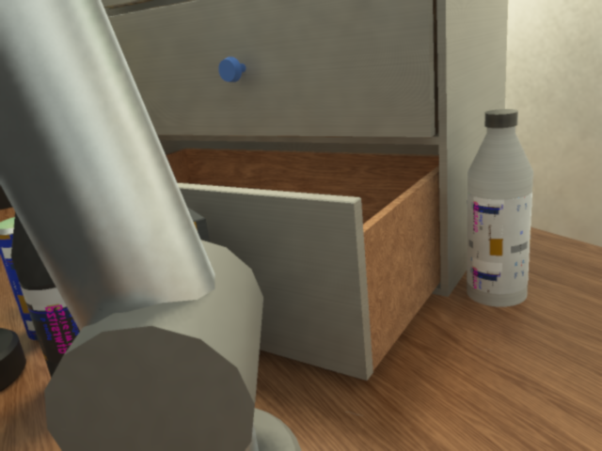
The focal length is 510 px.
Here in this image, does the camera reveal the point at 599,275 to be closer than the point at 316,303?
No

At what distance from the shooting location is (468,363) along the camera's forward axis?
17.67 inches

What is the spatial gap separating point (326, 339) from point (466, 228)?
0.251 m

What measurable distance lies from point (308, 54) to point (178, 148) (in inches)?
13.82

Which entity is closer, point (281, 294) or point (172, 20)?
point (281, 294)

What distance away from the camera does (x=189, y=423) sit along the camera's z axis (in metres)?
0.244

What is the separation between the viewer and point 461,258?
0.590 m

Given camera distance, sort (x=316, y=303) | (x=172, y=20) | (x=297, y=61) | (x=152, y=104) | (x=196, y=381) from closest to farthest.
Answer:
(x=196, y=381), (x=316, y=303), (x=297, y=61), (x=172, y=20), (x=152, y=104)

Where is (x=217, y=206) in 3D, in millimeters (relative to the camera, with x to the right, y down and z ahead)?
(-73, -17, 449)

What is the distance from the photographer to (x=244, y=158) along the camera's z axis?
75.2 cm

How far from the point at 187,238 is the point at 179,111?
0.445 metres

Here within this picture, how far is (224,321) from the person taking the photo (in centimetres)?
25.6

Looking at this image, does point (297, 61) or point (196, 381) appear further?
point (297, 61)

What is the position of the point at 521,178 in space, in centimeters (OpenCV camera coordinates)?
(20.8, -4.5, 48.3)

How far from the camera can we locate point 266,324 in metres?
0.468

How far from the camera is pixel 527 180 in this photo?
0.488 meters

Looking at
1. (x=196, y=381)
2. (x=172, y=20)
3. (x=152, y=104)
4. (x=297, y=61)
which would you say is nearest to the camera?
(x=196, y=381)

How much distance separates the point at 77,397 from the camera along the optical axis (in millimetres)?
237

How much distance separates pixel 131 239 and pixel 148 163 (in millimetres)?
37

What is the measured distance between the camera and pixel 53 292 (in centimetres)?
42.2

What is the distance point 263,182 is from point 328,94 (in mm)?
237

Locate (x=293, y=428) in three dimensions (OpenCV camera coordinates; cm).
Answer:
(-0.6, 15.8, 39.6)

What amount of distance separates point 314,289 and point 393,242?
84 millimetres
